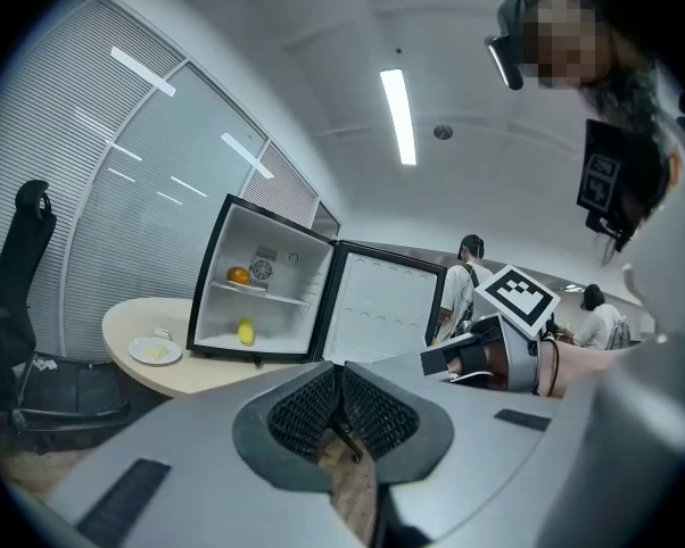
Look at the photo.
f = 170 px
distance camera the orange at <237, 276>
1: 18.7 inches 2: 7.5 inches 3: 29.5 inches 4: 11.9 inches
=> 1: 18.7 inches
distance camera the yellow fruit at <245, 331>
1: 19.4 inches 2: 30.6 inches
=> 1: 19.4 inches
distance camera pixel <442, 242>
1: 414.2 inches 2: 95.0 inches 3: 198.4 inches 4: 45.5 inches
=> 2: 95.0 inches
